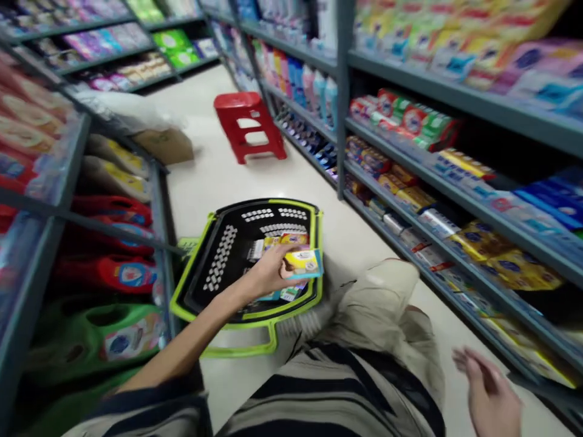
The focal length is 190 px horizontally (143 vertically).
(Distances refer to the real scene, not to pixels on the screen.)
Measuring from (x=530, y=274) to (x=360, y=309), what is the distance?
388 millimetres

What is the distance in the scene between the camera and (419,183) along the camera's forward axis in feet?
1.78

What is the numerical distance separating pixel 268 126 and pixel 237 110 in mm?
194

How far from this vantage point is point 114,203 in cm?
109.1

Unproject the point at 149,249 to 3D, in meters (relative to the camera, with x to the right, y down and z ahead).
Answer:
(-0.557, 0.167, 0.944)

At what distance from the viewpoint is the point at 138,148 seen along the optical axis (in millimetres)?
1471

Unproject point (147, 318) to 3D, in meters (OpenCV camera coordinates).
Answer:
(-0.455, 0.441, 0.761)

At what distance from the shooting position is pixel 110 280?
2.577ft

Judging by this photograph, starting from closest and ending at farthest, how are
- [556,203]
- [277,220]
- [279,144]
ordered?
[556,203] → [277,220] → [279,144]

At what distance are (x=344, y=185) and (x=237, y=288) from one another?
32.16 inches

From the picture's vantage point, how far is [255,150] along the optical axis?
145.9cm

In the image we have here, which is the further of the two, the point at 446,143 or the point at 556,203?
the point at 446,143

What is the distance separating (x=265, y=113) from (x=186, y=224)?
45.21 inches

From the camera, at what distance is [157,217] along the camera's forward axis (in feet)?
3.69

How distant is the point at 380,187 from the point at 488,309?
0.64 metres

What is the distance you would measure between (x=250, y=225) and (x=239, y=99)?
3.426 ft

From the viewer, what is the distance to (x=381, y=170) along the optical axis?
0.64m

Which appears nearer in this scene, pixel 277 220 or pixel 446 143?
pixel 446 143

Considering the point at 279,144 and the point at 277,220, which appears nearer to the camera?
the point at 277,220

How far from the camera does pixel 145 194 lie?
1.19 metres

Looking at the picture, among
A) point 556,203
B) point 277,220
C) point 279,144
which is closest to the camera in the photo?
point 556,203

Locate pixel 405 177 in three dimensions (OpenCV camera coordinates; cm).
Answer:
(37.1, -17.9, 55.1)

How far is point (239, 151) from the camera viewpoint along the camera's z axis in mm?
1437
